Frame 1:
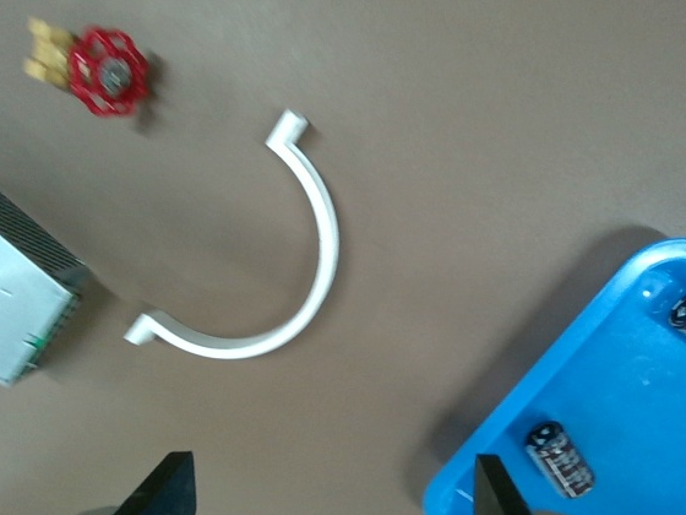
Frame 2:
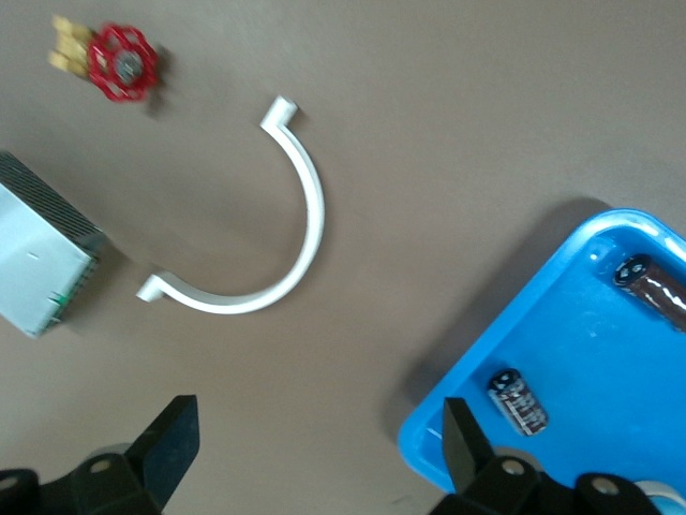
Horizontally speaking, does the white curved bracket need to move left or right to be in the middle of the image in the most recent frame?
Right.
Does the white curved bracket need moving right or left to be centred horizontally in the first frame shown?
Right.
